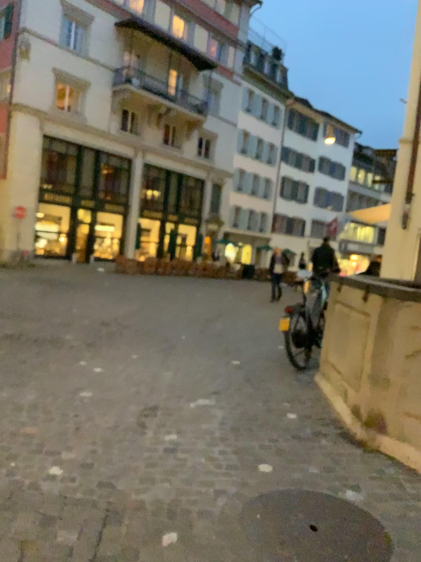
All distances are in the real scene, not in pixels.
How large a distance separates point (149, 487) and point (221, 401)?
1471mm

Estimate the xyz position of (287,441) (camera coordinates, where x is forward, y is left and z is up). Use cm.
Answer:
(323, -53, -114)

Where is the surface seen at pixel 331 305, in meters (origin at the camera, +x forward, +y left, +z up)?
(4.39, -1.13, -0.28)

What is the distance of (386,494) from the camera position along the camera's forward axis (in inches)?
103

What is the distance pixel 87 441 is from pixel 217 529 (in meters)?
1.14

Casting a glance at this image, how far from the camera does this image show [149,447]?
9.85 feet

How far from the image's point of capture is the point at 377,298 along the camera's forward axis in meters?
3.34

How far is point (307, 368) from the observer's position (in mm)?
4934

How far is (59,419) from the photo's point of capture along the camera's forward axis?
3.29 meters

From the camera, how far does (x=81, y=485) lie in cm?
250

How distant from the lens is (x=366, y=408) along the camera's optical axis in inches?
134

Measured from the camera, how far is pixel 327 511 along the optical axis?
7.93 feet

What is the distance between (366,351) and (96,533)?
221 cm

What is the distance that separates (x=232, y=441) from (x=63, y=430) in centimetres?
113

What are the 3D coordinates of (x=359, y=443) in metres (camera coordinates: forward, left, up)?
(3.24, -1.03, -1.15)

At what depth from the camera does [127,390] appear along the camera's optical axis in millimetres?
4031
